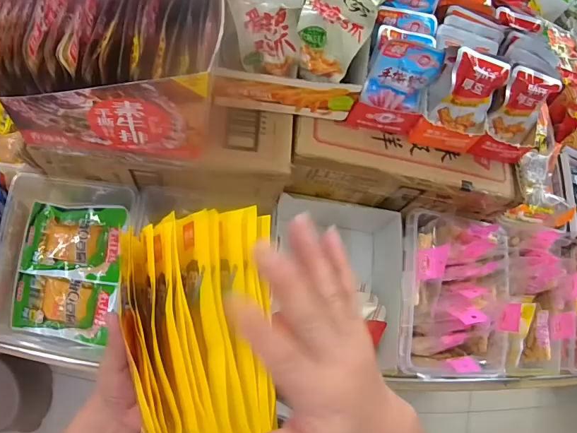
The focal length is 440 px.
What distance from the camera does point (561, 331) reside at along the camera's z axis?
1.763ft

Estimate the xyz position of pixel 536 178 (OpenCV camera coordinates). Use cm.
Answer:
(37.2, -5.6, 56.9)

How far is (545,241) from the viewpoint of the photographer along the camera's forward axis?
0.56 m

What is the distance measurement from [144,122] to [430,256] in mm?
340

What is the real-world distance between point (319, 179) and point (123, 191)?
22.4cm

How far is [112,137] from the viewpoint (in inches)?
14.17

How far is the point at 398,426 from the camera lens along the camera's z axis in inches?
10.66

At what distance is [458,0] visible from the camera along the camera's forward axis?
0.40 meters

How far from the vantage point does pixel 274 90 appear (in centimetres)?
40.4

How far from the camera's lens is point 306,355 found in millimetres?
212

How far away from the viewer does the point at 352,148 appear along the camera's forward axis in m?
0.45

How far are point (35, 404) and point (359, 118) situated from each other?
1076 mm

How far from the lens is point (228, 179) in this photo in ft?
1.50

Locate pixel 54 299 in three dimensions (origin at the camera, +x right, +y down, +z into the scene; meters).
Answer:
(-0.278, 0.100, 0.460)

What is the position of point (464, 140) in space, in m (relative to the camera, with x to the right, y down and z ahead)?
(0.194, -0.082, 0.443)

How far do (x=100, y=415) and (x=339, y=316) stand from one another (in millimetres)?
235
